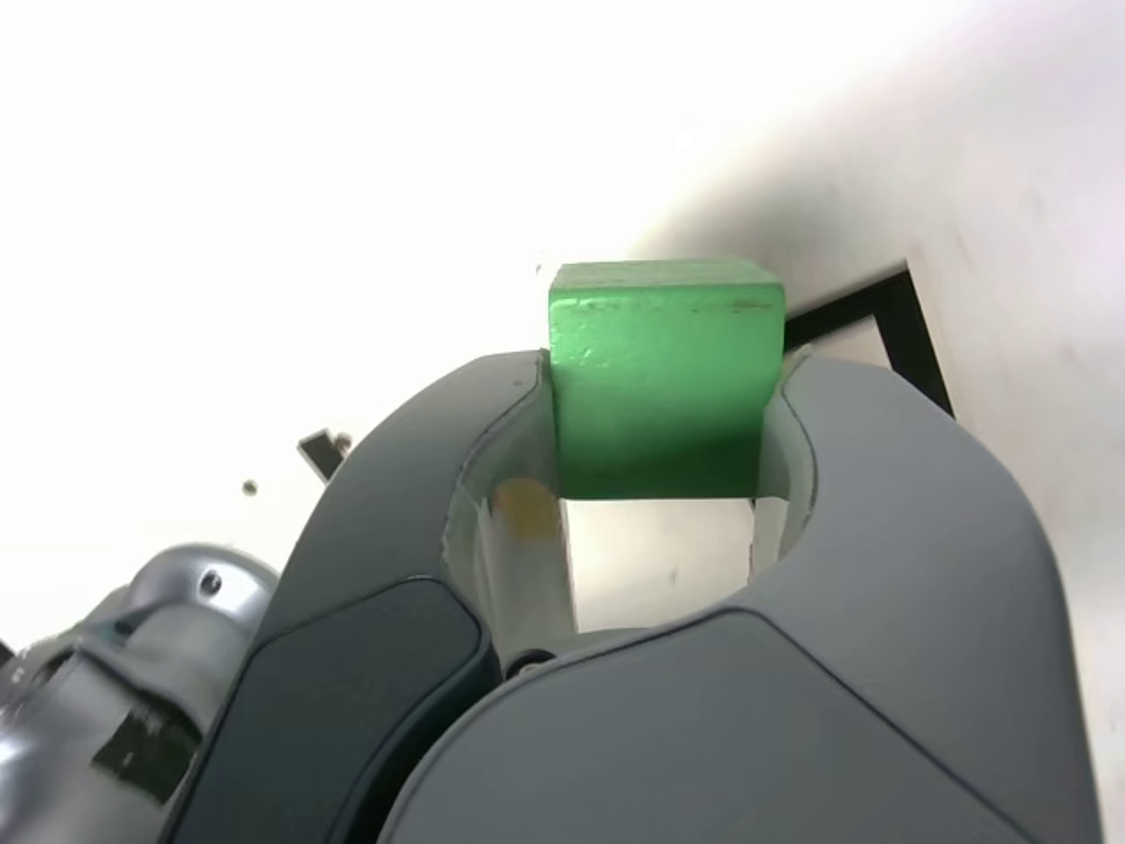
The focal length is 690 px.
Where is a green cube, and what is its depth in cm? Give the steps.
Position in the image: (665, 347)
Opposite edges: (552, 379), (776, 379)
Size in the image = 776 - 552 = 224 px
Actual size: about 3.5 cm
Depth = focal length * actual size / size in the image = 690 * 3.5 / 224 = 10.8 cm
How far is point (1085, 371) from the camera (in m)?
0.29
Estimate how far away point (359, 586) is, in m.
0.07
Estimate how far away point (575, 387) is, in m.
0.11
